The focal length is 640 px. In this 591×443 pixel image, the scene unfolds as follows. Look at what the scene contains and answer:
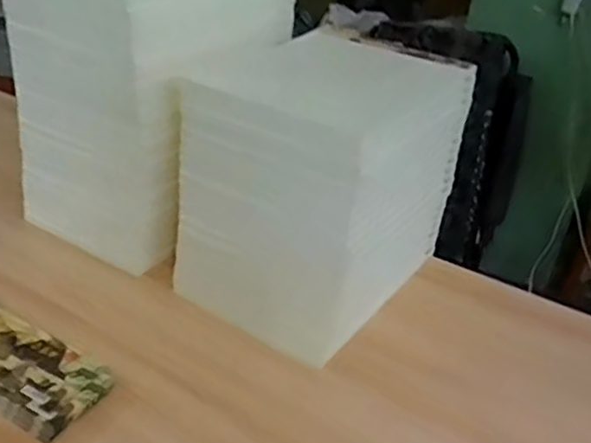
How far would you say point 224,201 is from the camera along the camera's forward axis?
2.702 feet

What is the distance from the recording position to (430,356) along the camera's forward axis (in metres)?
0.896

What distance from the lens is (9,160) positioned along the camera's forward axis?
4.004 ft

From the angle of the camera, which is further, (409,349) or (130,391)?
(409,349)

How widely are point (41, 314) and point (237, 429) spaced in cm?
33.1

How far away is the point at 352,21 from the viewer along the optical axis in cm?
225.1

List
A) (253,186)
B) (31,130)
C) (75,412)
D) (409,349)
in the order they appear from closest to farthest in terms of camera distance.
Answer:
(75,412)
(253,186)
(409,349)
(31,130)

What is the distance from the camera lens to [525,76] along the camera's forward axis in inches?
82.05

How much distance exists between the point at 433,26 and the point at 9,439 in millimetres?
1669

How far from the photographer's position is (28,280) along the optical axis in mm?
938

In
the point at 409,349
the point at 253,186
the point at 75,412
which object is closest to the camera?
the point at 75,412

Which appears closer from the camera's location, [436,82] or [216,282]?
[216,282]

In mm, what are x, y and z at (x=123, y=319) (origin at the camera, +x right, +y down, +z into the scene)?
(-237, 135, 880)

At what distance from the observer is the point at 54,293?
92.3 centimetres

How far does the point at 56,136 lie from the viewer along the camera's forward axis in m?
0.966

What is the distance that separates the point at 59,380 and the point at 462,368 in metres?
0.531

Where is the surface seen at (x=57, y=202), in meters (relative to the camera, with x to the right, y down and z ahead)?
(-0.372, -0.029, 1.008)

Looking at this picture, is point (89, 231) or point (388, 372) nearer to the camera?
point (388, 372)

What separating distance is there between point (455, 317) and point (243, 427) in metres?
0.389

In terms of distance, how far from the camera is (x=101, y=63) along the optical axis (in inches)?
34.62

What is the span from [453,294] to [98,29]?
0.640 metres

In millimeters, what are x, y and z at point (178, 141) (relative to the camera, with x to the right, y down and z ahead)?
(-158, -108, 876)

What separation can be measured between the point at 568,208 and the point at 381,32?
81.5cm
